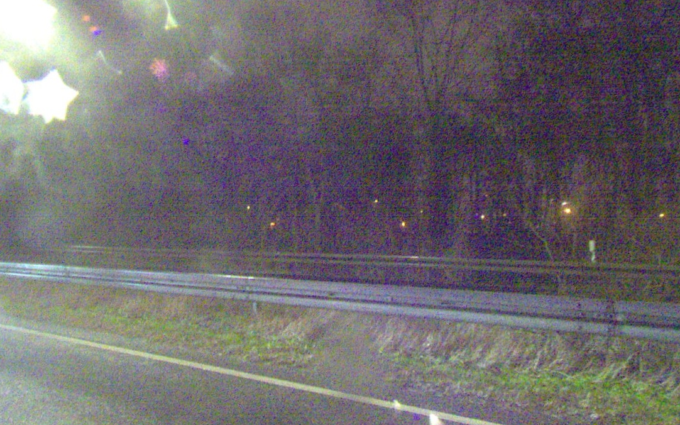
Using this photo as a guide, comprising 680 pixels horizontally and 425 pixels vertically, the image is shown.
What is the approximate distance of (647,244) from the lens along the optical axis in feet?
58.8

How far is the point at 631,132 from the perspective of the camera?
1168 inches

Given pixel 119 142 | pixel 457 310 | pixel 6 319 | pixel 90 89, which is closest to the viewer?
pixel 457 310

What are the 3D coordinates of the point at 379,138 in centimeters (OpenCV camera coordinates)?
(156, -297, 2635)

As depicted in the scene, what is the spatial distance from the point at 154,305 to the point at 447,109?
36.7 m

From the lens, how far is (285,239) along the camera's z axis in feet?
82.1

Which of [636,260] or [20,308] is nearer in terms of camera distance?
[20,308]

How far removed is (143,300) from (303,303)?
2.89 m

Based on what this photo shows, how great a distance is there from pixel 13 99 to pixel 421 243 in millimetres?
39627

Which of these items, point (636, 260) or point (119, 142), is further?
point (119, 142)

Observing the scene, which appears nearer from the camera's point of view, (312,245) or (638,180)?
(312,245)

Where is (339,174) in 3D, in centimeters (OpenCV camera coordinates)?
(-8, -146, 2523)

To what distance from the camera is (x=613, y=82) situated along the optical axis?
25.8 meters

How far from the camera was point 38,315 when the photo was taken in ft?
29.6

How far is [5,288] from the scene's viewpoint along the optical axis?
11.5 metres

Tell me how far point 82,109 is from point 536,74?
26642 millimetres

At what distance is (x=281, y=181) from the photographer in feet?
82.2

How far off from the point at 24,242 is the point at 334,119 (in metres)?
21.3

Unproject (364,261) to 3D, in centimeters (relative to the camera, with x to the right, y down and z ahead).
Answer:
(66, 136, 1842)

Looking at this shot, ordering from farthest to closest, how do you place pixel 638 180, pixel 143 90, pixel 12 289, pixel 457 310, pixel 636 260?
pixel 143 90 > pixel 638 180 > pixel 636 260 > pixel 12 289 > pixel 457 310

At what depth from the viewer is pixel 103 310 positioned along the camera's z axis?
901 centimetres

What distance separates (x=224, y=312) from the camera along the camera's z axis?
8652mm

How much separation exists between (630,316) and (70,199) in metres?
35.7
